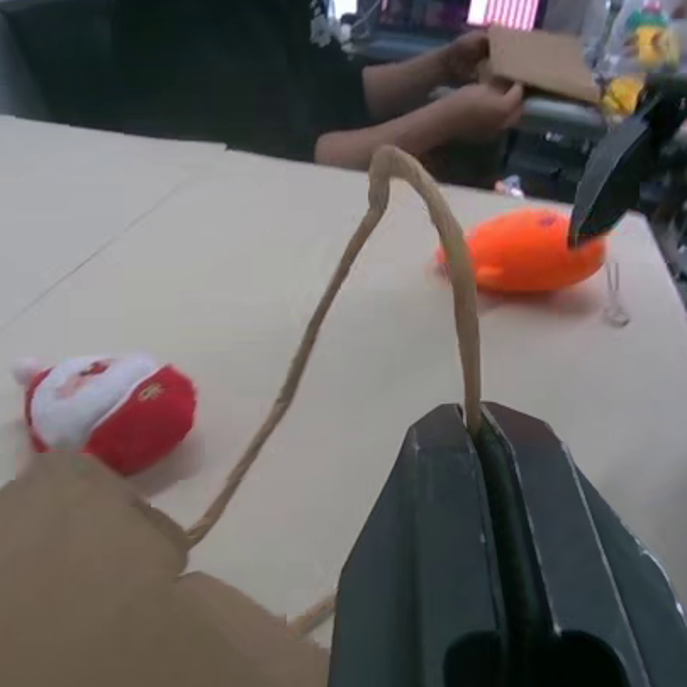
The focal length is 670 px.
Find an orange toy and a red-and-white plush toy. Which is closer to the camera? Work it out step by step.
Orange toy: at (521, 253), depth ≈ 44.3 cm
Red-and-white plush toy: at (121, 409), depth ≈ 28.2 cm
Compare the depths: 28.2 < 44.3
Answer: red-and-white plush toy
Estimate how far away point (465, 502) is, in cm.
6.9
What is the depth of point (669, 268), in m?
0.557
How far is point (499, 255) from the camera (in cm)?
44.7
